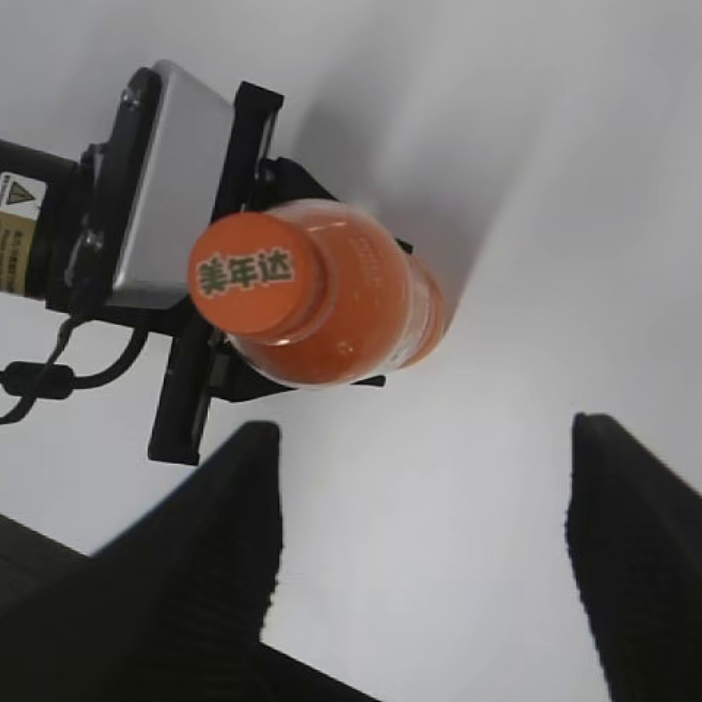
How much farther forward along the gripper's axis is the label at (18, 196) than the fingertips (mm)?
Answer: ~155 mm.
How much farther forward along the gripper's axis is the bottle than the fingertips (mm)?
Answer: ~57 mm.
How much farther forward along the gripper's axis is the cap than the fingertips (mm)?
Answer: ~56 mm.
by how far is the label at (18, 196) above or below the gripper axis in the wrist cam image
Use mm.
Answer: Up by 9 mm.
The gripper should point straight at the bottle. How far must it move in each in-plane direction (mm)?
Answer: Left by 26 mm; up by 13 mm.
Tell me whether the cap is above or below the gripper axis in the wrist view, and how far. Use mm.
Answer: Up by 16 mm.
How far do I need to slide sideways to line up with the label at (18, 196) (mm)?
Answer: Left by 141 mm.
